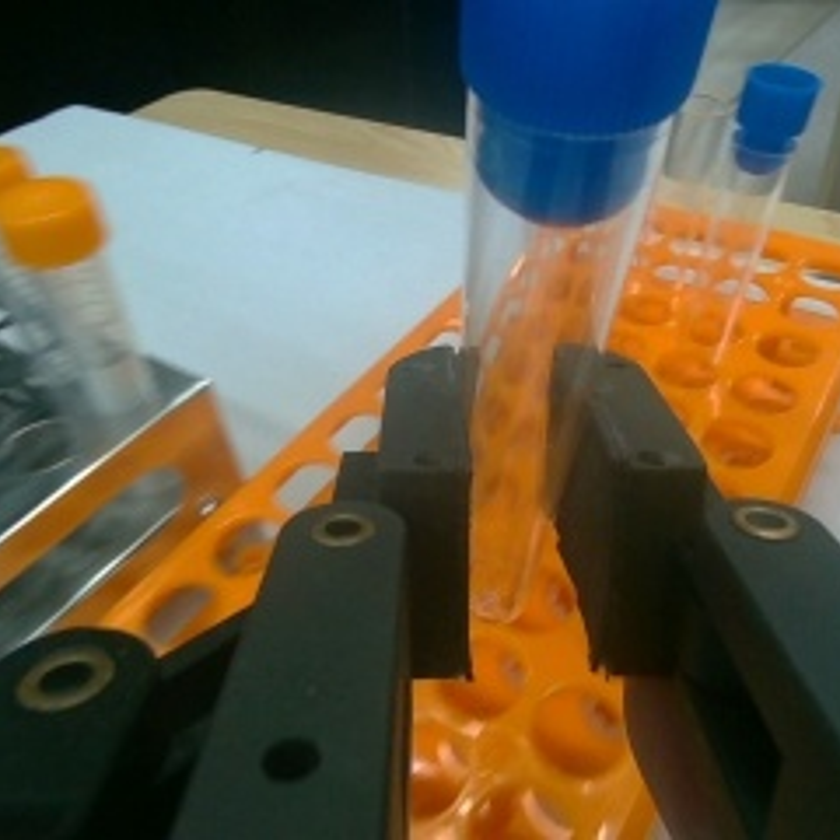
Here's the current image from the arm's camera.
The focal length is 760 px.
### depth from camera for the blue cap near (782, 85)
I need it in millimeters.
The blue cap near (782, 85) sits about 165 millimeters away.

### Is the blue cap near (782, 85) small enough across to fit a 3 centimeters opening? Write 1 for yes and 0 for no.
1

